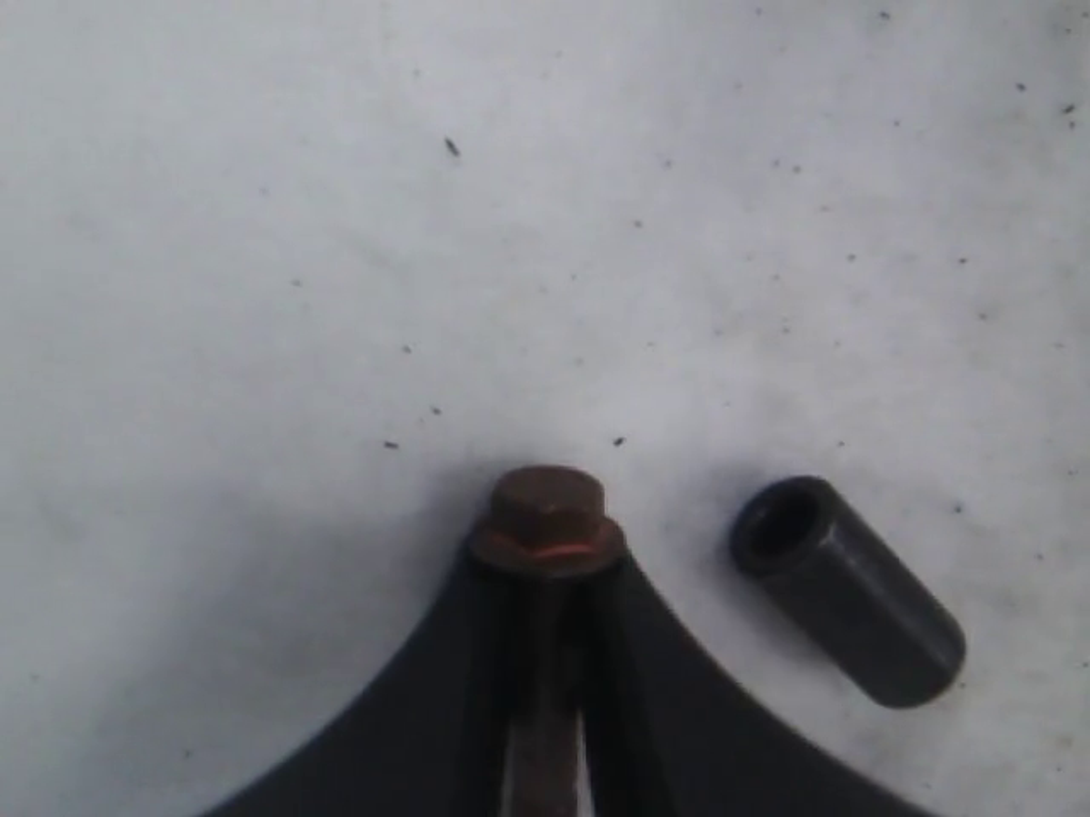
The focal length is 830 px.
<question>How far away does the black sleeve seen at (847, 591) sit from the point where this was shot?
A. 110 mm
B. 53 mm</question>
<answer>A</answer>
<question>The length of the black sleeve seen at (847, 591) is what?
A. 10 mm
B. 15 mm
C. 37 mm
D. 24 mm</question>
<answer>C</answer>
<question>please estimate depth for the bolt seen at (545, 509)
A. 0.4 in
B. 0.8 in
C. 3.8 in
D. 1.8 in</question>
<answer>C</answer>
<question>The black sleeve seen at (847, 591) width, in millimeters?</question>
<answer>17 mm.</answer>
